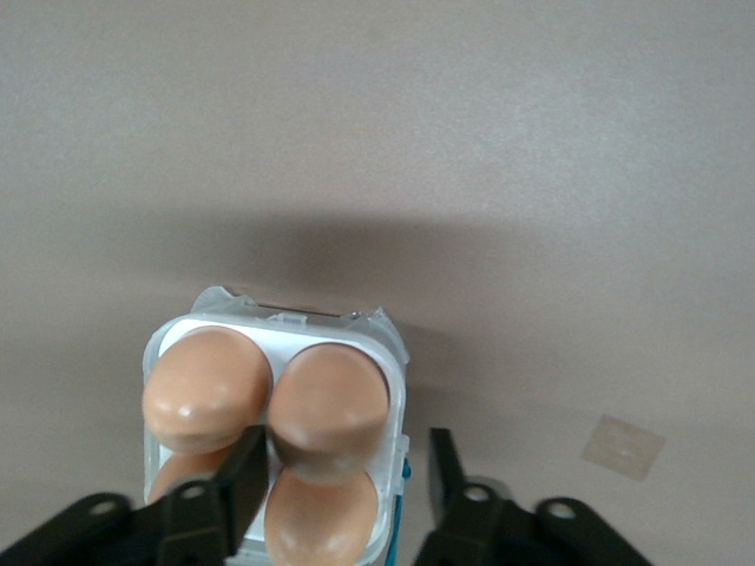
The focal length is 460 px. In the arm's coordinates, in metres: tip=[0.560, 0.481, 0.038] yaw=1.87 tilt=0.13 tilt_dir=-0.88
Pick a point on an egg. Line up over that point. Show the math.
Egg: at (208, 386)
Where the gripper would land: (350, 450)
Error right in the image: about -0.042 m
Error up in the image: about 0.031 m
Image right, in the arm's axes = (cos(yaw), sin(yaw)) = (cos(1.87), sin(1.87)) = (-0.295, 0.956)
Image up, in the arm's axes = (-sin(yaw), cos(yaw)) = (-0.956, -0.295)
Move = error right * image right + error up * image up = -0.042 * (-0.295, 0.956) + 0.031 * (-0.956, -0.295) = (-0.017, -0.049) m
New position = tip + move = (0.560, 0.481) + (-0.017, -0.049) = (0.543, 0.432) m
Length of the move = sqrt((-0.017)^2 + (-0.049)^2) = 0.052 m
Lined up before moving (within 0.02 m)? 0.052 >= 0.02, so no
